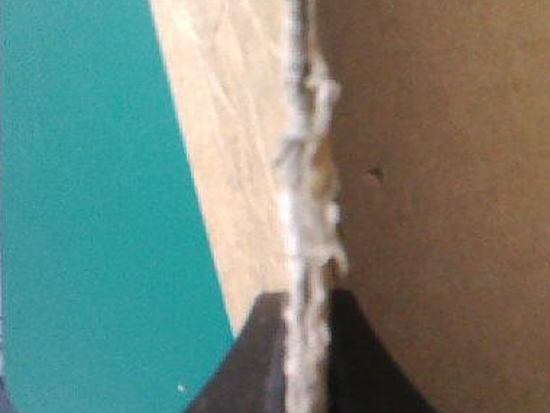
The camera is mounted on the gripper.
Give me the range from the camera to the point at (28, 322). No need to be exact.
25 inches

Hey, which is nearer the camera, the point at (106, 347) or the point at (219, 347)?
the point at (219, 347)

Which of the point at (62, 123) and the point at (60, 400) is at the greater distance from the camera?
the point at (60, 400)

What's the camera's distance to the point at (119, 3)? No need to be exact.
17 inches

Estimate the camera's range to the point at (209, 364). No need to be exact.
18 inches

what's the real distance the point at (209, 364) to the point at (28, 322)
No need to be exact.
9 inches

